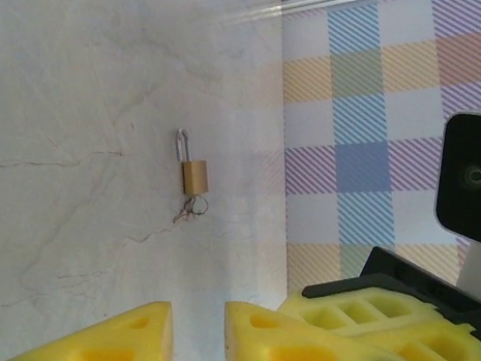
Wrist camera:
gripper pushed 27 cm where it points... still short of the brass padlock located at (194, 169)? No.
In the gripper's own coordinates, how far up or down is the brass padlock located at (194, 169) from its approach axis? 5.6 cm down.
